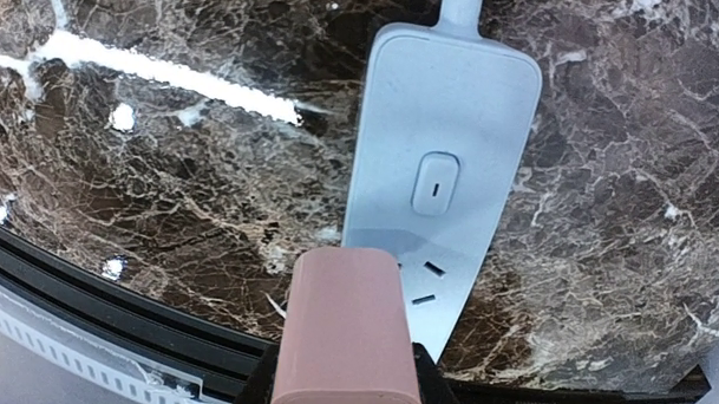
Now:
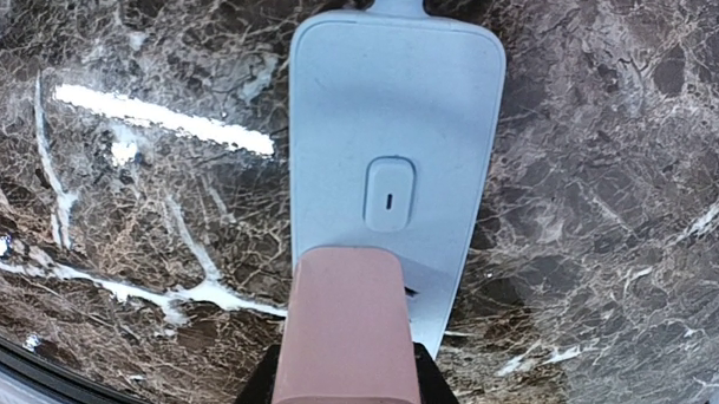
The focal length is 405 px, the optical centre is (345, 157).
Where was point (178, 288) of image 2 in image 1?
[36, 46]
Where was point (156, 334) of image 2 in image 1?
[19, 121]
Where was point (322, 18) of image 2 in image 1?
moved
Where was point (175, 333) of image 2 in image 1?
[33, 114]
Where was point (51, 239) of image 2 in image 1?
out of view
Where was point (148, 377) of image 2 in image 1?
[18, 194]
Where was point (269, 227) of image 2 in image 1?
out of view
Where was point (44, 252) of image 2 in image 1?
out of view
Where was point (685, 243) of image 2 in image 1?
[629, 27]
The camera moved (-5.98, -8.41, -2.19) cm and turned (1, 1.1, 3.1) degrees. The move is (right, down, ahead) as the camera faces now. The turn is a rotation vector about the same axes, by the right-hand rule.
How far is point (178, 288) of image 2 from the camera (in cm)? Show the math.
Same point in image 1: (36, 46)
Lens distortion: too large to triangulate
Estimated depth ≈ 14.1 cm
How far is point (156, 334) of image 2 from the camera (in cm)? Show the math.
Same point in image 1: (19, 121)
Lens distortion: too large to triangulate
Estimated depth ≈ 15.4 cm
